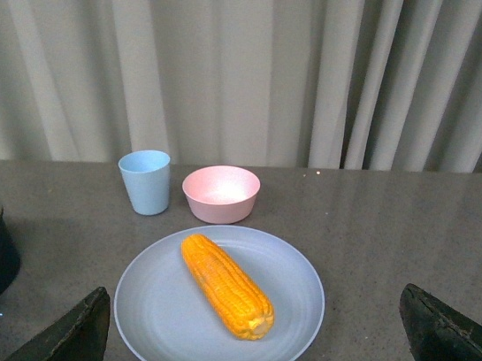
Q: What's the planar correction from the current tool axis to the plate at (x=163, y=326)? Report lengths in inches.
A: To line the gripper up with the plate at (x=163, y=326) in its own frame, it should move 2.9 in to the left and 8.6 in down.
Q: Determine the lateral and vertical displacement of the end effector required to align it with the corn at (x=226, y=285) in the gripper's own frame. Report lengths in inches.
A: The alignment correction needed for the corn at (x=226, y=285) in the tool frame is 0.3 in to the left and 6.8 in down.
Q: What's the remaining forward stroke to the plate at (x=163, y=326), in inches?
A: Approximately 7.4 in.
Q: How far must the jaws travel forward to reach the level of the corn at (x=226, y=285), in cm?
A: 20.2 cm.
